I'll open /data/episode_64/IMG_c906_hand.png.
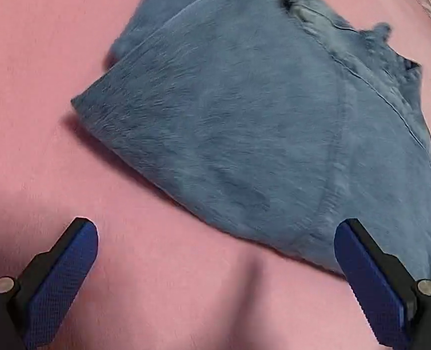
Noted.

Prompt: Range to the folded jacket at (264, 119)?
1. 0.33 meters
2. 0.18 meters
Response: 2. 0.18 meters

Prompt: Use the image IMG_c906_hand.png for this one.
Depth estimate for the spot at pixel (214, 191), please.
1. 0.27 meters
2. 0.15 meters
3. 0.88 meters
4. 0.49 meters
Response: 2. 0.15 meters

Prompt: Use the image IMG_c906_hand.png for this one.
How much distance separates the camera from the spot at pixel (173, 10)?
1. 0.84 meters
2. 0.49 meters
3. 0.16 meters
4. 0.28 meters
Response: 3. 0.16 meters

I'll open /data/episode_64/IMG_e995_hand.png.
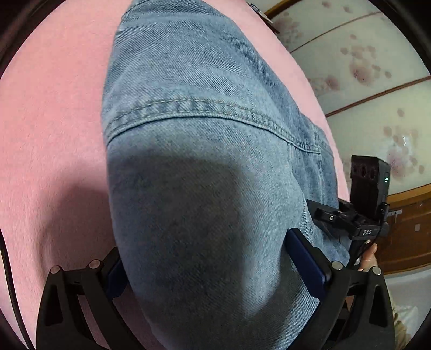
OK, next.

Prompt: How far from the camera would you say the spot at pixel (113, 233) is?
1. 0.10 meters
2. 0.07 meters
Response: 1. 0.10 meters

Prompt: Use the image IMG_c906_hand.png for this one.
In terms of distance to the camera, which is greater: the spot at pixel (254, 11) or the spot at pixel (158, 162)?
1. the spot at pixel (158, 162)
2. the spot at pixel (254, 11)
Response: 2. the spot at pixel (254, 11)

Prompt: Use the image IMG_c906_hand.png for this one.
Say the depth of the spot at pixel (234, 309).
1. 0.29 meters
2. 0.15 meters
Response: 2. 0.15 meters

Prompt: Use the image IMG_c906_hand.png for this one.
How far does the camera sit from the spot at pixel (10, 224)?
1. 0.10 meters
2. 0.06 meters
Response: 1. 0.10 meters

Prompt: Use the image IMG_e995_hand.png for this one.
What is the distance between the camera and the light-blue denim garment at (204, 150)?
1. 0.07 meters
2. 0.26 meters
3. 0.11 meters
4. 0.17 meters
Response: 1. 0.07 meters

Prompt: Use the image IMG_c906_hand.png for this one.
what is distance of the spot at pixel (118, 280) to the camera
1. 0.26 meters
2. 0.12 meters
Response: 2. 0.12 meters

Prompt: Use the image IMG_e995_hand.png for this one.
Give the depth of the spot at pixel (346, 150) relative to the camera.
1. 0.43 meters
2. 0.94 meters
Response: 2. 0.94 meters

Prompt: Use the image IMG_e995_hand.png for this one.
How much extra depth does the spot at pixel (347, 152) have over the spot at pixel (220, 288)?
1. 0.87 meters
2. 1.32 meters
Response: 1. 0.87 meters

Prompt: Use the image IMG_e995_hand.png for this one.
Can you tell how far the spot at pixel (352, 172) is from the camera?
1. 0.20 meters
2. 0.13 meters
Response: 1. 0.20 meters

